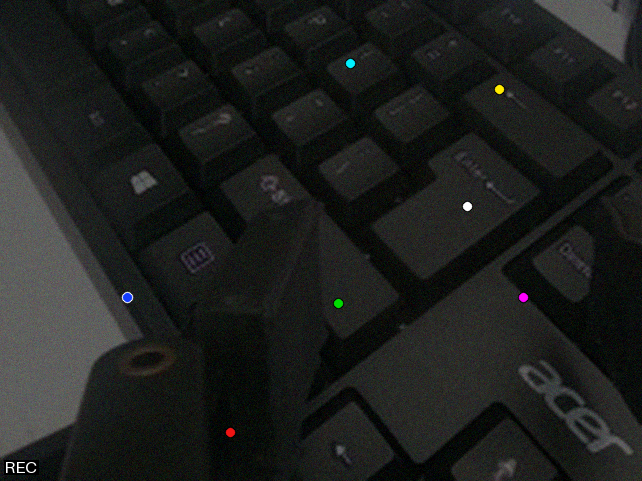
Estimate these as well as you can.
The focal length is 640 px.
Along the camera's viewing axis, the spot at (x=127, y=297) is thirteen centimetres out.
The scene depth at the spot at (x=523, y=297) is twelve centimetres.
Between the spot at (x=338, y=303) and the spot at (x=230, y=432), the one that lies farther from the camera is the spot at (x=338, y=303).
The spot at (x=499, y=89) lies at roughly fourteen centimetres from the camera.
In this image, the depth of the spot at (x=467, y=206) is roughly thirteen centimetres.
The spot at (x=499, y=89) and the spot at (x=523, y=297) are five centimetres apart.
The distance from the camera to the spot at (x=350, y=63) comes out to fifteen centimetres.
